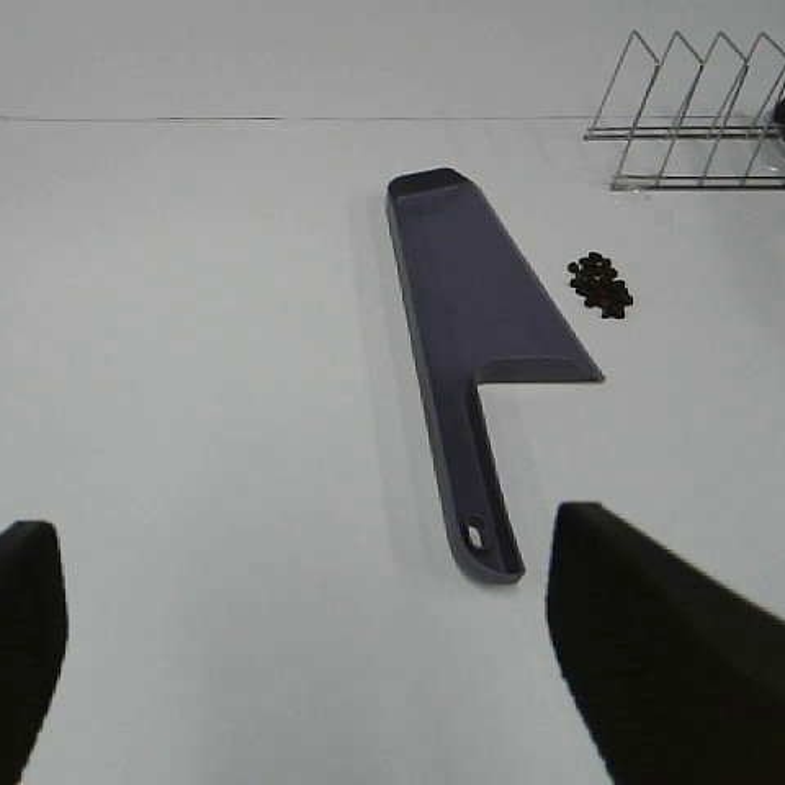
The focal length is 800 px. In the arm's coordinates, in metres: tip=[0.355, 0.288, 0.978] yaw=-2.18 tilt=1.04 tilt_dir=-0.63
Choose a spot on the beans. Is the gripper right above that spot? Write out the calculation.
Beans: at (599, 283)
Going straight down, the gripper lands: below the picture
Gap right in the picture ≈ 0.201 m
Gap up in the picture ≈ 0.295 m
Picture right, in the arm's axes = (cos(yaw), sin(yaw)) = (cos(-2.18), sin(-2.18)) = (-0.572, -0.820)
Picture up, in the arm's axes = (-sin(yaw), cos(yaw)) = (0.820, -0.572)
Move = gap right × picture right + gap up × picture up = 0.201 × (-0.572, -0.820) + 0.295 × (0.820, -0.572) = (0.127, -0.334) m
Goal = tip + move = (0.355, 0.288) + (0.127, -0.334) = (0.482, -0.046) m
Distance to move = √(0.127² + (-0.334)²) = 0.357 m
Lined up (within 0.02 m)? 0.357 ≥ 0.02, so no
